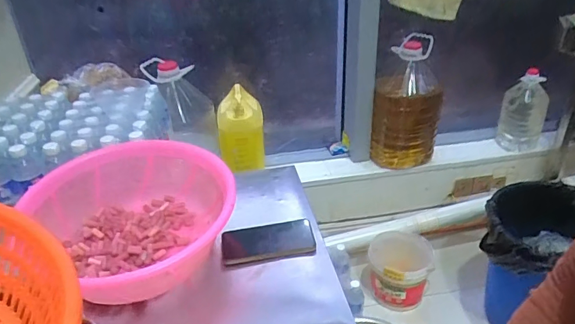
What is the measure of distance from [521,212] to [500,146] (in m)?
0.569

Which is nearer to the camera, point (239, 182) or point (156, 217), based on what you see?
point (156, 217)

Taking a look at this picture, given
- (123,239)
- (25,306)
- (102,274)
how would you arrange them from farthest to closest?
1. (123,239)
2. (102,274)
3. (25,306)

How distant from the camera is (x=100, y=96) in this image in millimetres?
1198

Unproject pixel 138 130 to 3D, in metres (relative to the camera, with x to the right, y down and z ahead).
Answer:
(-0.343, -0.072, 1.009)

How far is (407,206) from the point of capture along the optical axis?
2003 millimetres

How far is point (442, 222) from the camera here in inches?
73.89

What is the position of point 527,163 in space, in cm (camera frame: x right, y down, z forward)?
(107.1, 0.5, 196.1)

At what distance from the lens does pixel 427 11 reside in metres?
1.556

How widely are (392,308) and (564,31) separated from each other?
1248mm

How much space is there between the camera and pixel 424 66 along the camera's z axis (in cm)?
170.1

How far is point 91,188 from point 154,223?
0.558ft

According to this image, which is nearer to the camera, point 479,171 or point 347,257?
point 347,257

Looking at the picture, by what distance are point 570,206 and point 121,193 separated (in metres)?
1.465

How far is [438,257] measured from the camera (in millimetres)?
2008

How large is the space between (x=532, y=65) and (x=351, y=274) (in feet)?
3.738

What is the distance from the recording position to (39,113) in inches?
45.21

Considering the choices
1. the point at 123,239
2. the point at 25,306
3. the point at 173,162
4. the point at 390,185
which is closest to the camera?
the point at 25,306

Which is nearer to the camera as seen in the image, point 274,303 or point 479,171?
point 274,303

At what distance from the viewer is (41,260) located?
0.538 metres

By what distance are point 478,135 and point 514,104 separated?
23.4 centimetres

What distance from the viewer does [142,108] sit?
1149 millimetres

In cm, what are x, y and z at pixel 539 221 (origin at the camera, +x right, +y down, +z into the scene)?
(87.8, 20.7, 153.4)
